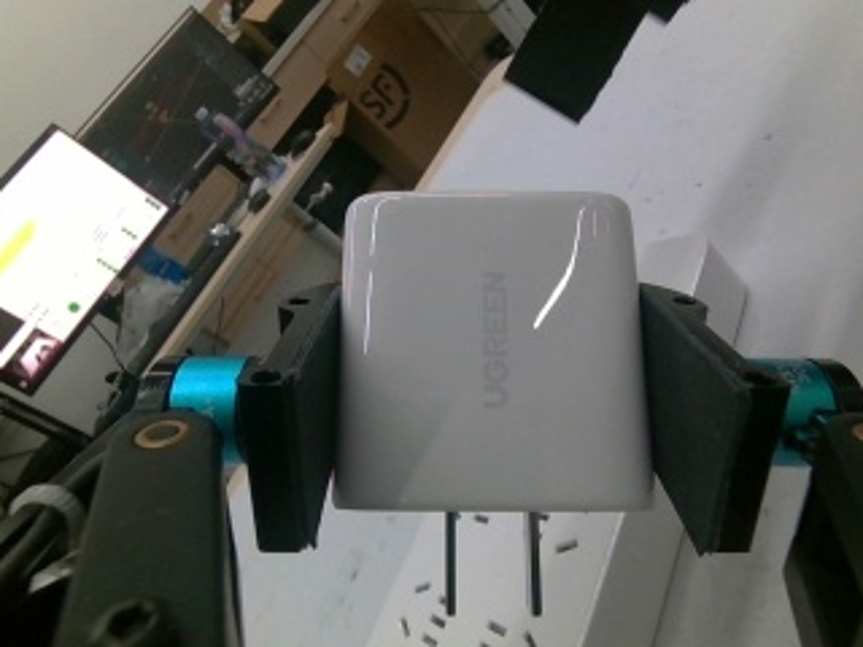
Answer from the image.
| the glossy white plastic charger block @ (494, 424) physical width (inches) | 1.6 |
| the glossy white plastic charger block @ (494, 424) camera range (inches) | 2.9 |
